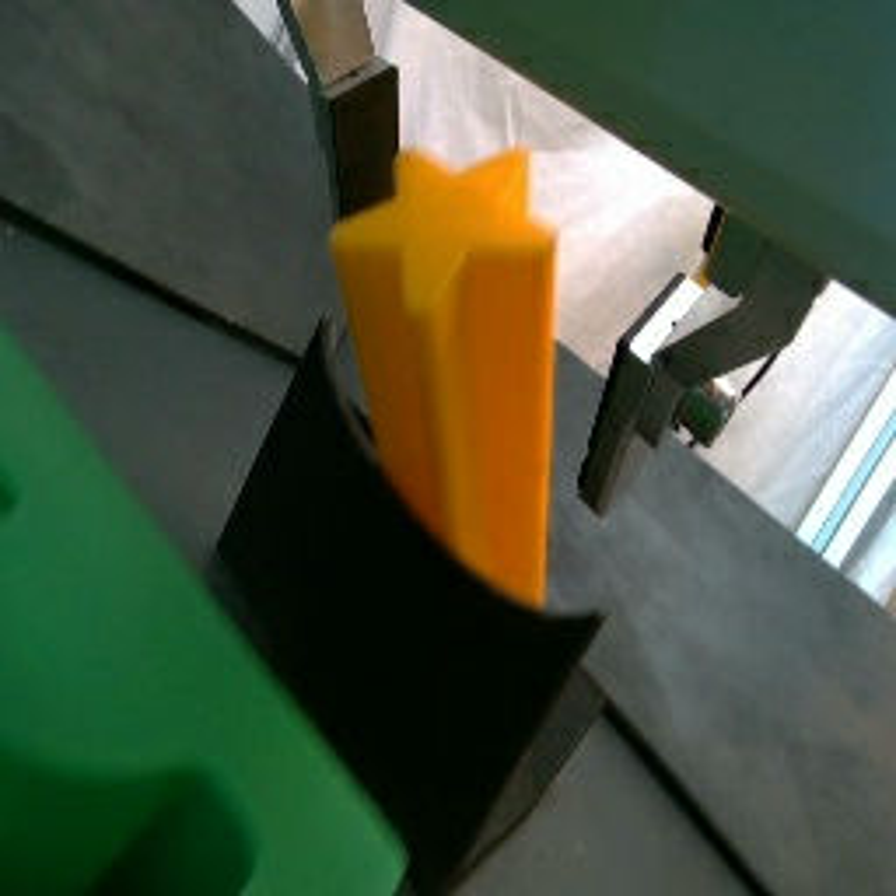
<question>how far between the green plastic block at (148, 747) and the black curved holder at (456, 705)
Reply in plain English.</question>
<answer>The 3D distance between the green plastic block at (148, 747) and the black curved holder at (456, 705) comes to 9.9 centimetres.</answer>
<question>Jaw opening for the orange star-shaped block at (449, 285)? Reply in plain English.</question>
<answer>A grasp on the orange star-shaped block at (449, 285) requires a jaw opening of about 4.8 centimetres.</answer>
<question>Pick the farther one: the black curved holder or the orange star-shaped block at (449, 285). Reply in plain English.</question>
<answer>Of the two, the black curved holder and the orange star-shaped block at (449, 285), the farther is the black curved holder.</answer>
